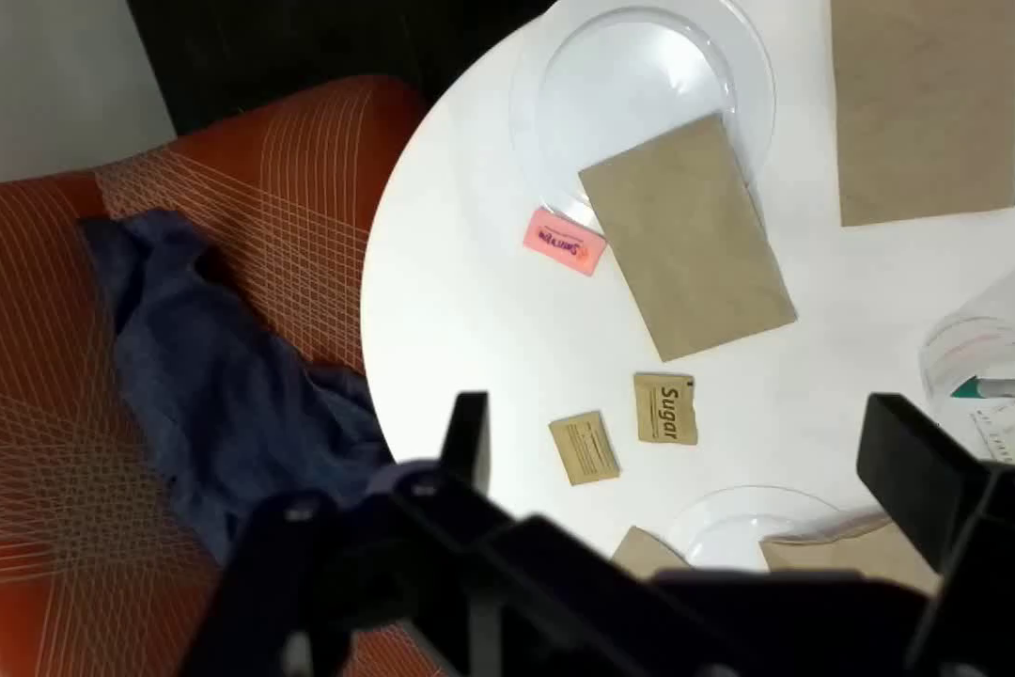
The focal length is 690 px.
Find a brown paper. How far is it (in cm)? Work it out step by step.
Pixel: (665, 191)
Edges: (648, 142), (726, 342)
Size in the image = sqrt((726 - 648)**2 + (342 - 142)**2) = 215 px
Real size ~ 16.1 cm
Depth = focal length * real size / size in the image = 690 * 16.1 / 215 = 51.7 cm
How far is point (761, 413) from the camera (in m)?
0.543
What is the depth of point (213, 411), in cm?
92.2
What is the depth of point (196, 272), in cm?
91.9
